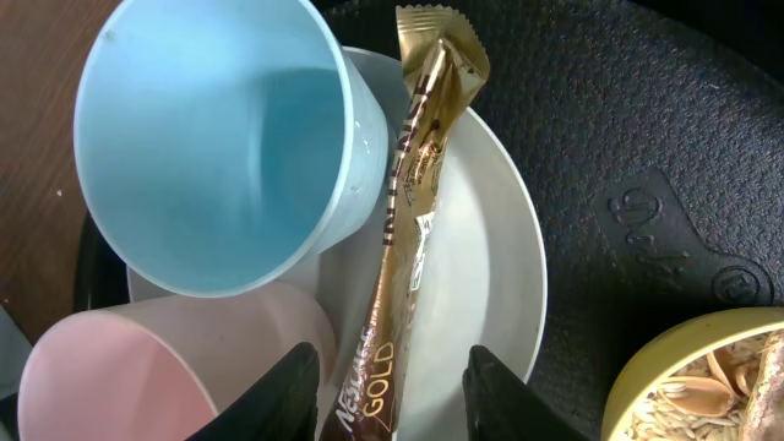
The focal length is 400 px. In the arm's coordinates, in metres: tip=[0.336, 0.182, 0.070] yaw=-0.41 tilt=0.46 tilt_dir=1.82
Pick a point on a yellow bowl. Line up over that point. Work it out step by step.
Yellow bowl: at (714, 330)
Spot straight below the gripper: (442, 290)
Offset right in the image ≈ 0.090 m
Offset up in the image ≈ -0.001 m
Image right, in the arm's axes = (cos(yaw), sin(yaw)) = (cos(-0.41), sin(-0.41)) = (0.917, -0.399)
Image up, in the arm's axes = (-sin(yaw), cos(yaw)) = (0.399, 0.917)
Move = offset right × image right + offset up × image up = 0.090 × (0.917, -0.399) + (-0.001) × (0.399, 0.917) = (0.082, -0.037) m
New position = tip + move = (0.336, 0.182) + (0.082, -0.037) = (0.418, 0.145) m
Distance to move = √(0.082² + (-0.037)²) = 0.090 m
Lined up before moving (within 0.02 m)? 0.090 ≥ 0.02, so no
